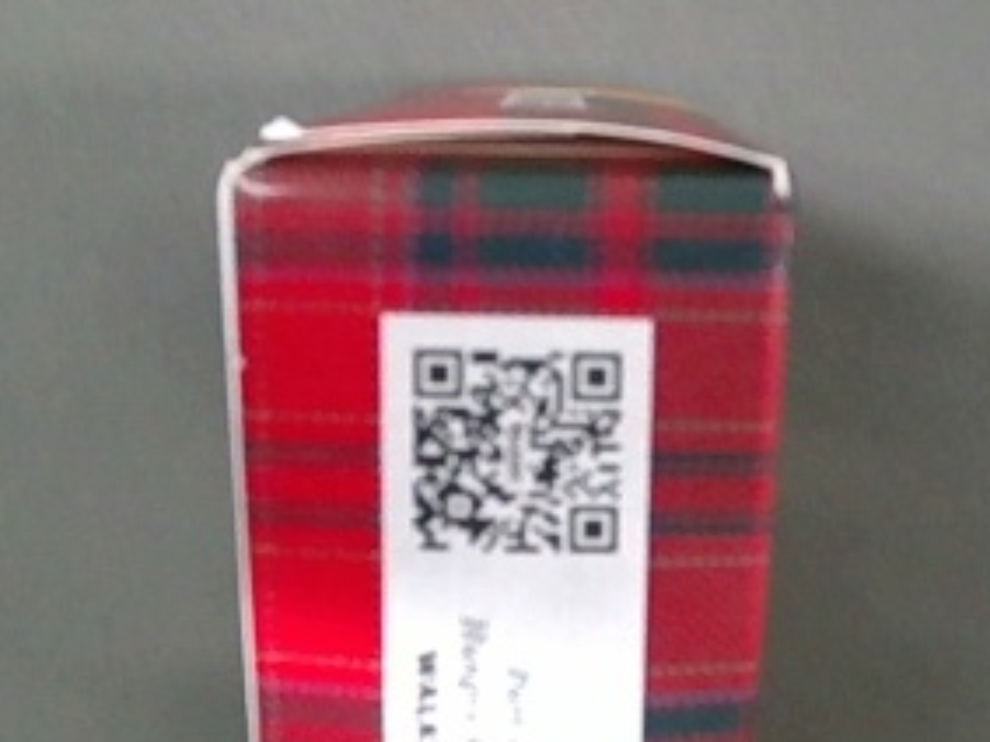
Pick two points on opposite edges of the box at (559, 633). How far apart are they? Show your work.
Real size ≈ 4.1 cm
Edge pixels: (246, 633), (760, 633)
Size in pixels = 760 - 246 = 514 px
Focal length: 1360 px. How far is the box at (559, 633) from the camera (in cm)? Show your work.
Distance from the camera = focal length × real size / size in pixels = 1360 × 4.1 / 514 = 10.8 cm
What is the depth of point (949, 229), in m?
0.189
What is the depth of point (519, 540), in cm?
10.6
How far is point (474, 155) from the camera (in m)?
0.099
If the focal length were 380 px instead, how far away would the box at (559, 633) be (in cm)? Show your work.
Distance from the camera = focal length × real size / size in pixels = 380 × 4.1 / 514 = 3.0 cm
